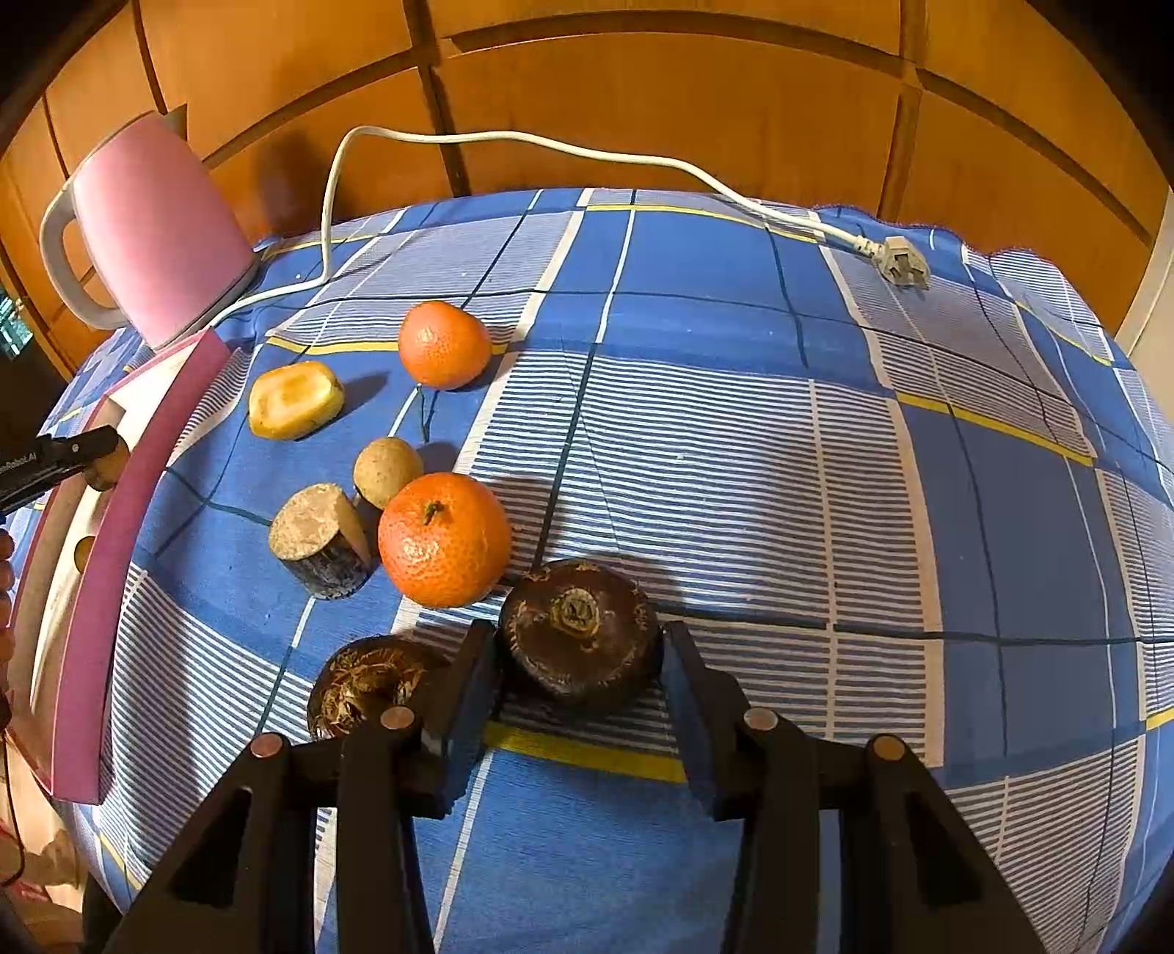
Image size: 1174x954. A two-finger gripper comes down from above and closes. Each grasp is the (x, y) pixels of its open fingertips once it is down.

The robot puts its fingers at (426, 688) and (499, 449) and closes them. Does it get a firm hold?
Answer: Yes

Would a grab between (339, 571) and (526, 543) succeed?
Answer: No

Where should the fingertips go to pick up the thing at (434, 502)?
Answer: [[376, 614], [533, 497]]

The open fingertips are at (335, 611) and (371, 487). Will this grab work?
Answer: Yes

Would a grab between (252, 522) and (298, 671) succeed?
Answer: No

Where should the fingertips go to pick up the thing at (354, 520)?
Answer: [[283, 604], [378, 484]]

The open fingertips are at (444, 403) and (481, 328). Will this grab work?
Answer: Yes

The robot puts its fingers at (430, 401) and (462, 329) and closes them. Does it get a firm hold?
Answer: Yes

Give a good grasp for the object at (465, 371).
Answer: [[423, 417], [500, 324]]

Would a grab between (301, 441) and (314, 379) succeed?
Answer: Yes

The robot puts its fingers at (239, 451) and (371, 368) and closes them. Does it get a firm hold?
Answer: Yes

